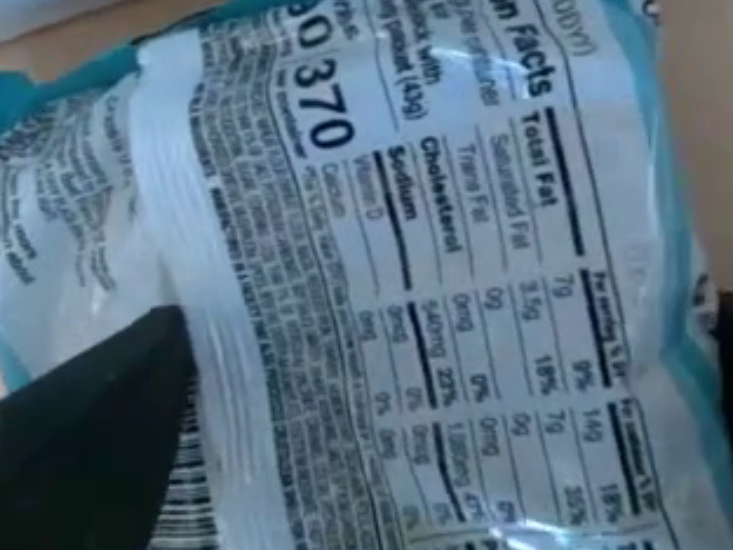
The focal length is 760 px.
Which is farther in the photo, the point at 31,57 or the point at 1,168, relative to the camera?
the point at 31,57

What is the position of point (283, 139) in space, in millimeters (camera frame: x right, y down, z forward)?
(-10, -16, 90)

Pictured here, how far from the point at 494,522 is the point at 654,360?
0.026 m

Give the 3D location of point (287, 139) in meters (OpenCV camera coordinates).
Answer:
(-0.009, -0.016, 0.090)

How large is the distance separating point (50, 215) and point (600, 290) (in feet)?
0.243

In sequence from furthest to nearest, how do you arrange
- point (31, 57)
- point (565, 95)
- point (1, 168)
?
point (31, 57), point (1, 168), point (565, 95)

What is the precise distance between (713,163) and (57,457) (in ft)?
0.278

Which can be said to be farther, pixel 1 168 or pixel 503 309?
pixel 1 168

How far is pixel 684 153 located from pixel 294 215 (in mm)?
52

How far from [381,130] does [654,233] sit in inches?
1.29

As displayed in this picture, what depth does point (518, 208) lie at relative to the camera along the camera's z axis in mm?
86

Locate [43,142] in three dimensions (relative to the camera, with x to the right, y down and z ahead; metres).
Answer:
(-0.048, -0.020, 0.110)

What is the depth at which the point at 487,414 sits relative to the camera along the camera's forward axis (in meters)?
0.090

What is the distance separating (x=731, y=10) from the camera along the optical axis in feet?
0.311

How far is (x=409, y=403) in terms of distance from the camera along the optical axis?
9.2cm

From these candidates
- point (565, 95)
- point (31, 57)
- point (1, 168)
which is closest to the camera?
point (565, 95)

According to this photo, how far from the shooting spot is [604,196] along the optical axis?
85mm

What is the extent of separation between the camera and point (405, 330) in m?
0.091

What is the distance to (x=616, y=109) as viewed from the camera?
8.4 cm

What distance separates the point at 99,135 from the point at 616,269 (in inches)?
2.69

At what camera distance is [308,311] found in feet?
0.307

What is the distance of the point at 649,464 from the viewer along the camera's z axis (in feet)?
0.288
